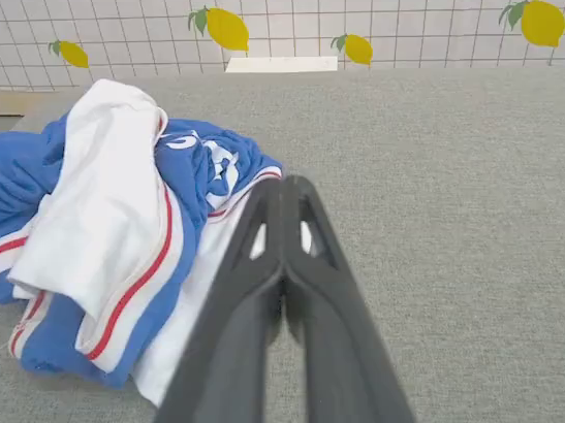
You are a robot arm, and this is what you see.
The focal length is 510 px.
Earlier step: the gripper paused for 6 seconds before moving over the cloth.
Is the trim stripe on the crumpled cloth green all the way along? No, the stripe on the cloth is red, not green.
I want to know how far the surface at (124, 272) is from the camera. 8.9 inches
What depth would a depth sensor at the camera report for the surface at (535, 19)? 35.0 inches
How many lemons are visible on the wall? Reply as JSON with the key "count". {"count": 4}
Looking at this photo, what's the depth of the garment at (90, 236)? 8.4 inches
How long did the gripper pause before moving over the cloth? 6 seconds
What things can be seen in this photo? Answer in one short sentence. A crumpled blue and white garment, a grey surface, a tiled wall with lemons, a flat white strip and a dark gripper are in view.
